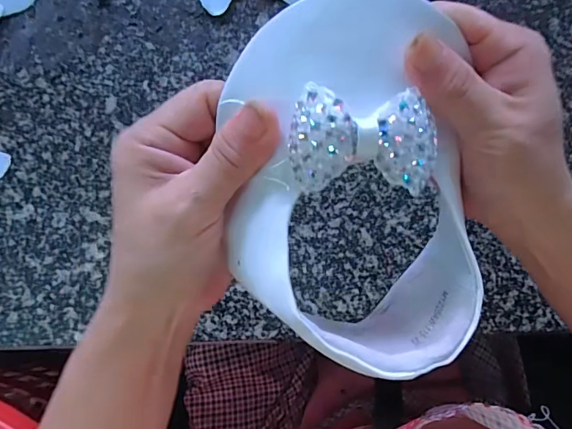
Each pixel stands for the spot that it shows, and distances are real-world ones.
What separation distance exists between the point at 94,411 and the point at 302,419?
0.258m

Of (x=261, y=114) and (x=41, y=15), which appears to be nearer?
(x=261, y=114)

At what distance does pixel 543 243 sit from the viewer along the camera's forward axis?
0.196 m

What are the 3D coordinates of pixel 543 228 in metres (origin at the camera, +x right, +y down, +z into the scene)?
(0.116, 0.006, 0.187)

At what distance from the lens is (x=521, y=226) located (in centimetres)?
19.2

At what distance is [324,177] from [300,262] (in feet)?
0.496

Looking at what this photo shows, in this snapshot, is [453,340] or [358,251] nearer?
[453,340]

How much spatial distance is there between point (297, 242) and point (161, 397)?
0.139 metres

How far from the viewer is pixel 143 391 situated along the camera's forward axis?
0.200 meters

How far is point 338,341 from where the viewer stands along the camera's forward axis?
16.5cm

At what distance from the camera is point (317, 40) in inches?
6.48

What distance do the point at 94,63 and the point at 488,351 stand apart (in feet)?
1.471

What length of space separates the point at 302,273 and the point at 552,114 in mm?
187

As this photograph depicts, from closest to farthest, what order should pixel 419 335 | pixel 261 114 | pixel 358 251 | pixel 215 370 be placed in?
pixel 261 114
pixel 419 335
pixel 358 251
pixel 215 370

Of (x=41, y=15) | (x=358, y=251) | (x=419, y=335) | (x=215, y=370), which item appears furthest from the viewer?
(x=215, y=370)

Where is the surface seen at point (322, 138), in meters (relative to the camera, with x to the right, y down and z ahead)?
(0.013, -0.026, 0.154)

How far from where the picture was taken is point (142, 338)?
0.190 metres

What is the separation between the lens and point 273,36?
0.547ft

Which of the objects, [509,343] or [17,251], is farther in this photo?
[509,343]

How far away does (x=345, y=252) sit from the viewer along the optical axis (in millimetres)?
306

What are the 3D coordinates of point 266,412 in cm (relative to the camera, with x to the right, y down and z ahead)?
(-1.8, 18.6, 40.2)

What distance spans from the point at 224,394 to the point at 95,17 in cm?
33.2

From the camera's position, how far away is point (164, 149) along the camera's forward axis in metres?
0.178
